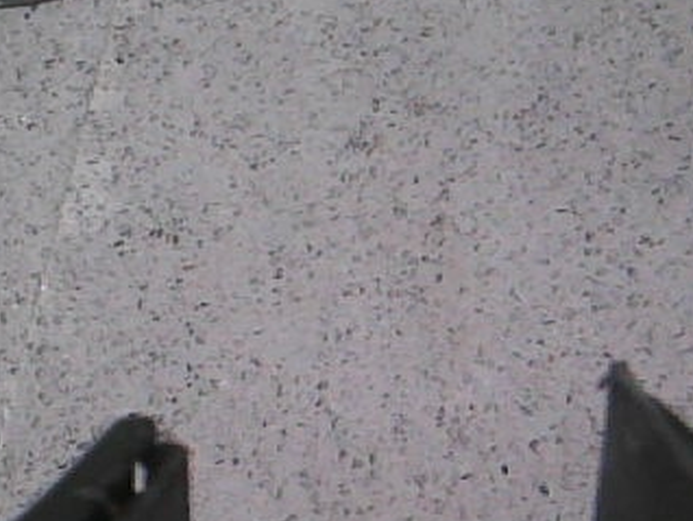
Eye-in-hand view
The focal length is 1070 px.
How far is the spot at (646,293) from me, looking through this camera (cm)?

28.3 centimeters from the camera.

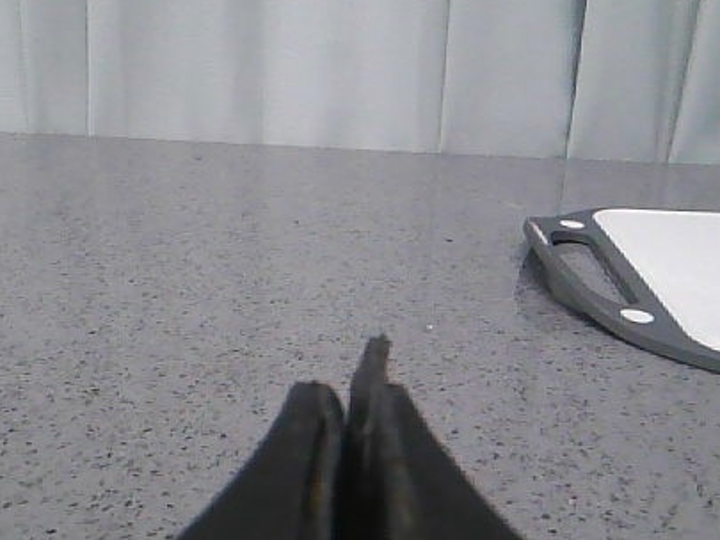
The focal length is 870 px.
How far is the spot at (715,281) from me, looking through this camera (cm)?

48.0 centimeters from the camera.

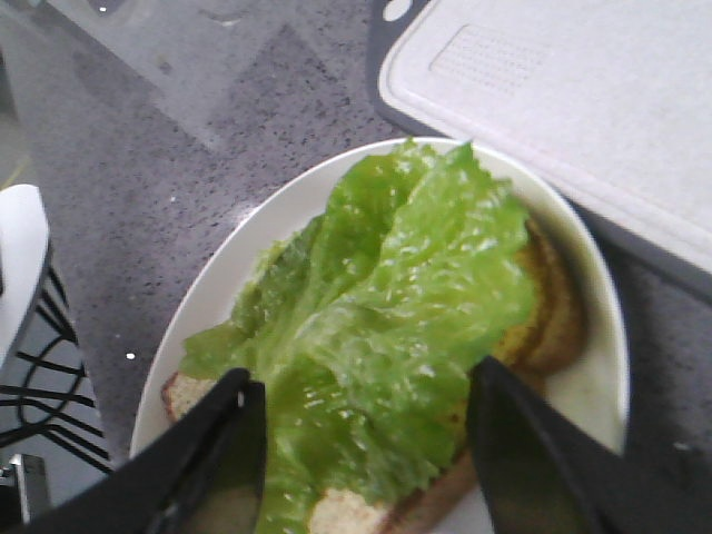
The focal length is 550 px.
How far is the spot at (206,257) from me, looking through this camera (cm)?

28.5 centimeters from the camera.

